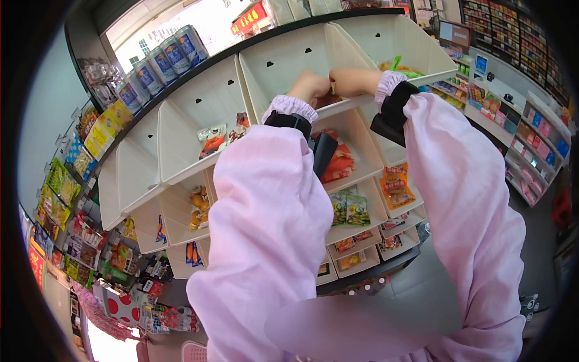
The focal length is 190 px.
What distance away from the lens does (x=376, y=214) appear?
56.1 cm

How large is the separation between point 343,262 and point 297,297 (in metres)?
0.85

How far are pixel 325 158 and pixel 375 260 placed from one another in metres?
0.82

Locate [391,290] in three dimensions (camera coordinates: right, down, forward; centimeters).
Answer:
(66.5, 83.3, 105.7)

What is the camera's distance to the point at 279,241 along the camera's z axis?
131 mm

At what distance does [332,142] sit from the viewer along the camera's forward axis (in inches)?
9.61

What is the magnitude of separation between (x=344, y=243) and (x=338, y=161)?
0.42 m

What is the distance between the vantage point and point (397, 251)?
2.762 ft

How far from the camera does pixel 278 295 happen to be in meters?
0.13

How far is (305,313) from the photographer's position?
132 mm

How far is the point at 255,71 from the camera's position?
42.1 cm

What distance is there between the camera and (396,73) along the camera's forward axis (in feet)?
0.59

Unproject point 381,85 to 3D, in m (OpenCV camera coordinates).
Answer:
(0.093, -0.107, 0.182)

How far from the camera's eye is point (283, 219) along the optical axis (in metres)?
0.13

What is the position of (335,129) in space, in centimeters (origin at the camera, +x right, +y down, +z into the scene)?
(11.6, -16.1, 60.1)
